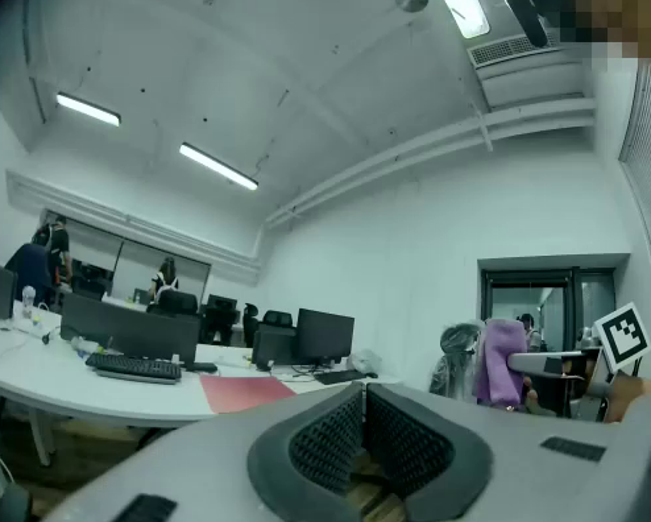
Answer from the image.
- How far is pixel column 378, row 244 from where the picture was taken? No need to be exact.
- approximately 216 cm
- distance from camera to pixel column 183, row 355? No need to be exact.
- approximately 99 cm
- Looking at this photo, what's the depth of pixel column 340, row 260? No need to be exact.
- approximately 255 cm
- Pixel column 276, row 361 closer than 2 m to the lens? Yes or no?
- yes
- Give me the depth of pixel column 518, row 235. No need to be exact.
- approximately 110 cm
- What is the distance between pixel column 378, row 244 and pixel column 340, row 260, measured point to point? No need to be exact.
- approximately 58 cm
